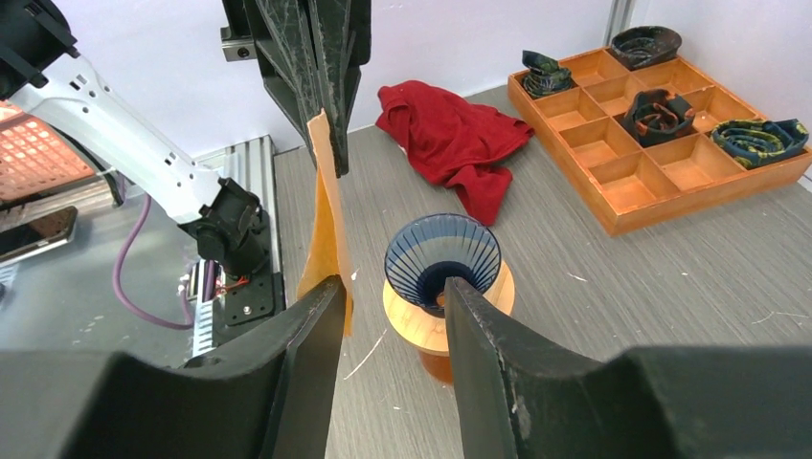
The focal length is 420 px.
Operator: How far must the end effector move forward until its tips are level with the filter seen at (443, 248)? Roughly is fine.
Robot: 15 cm
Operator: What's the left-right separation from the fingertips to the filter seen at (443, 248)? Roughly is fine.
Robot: 4 cm to the right
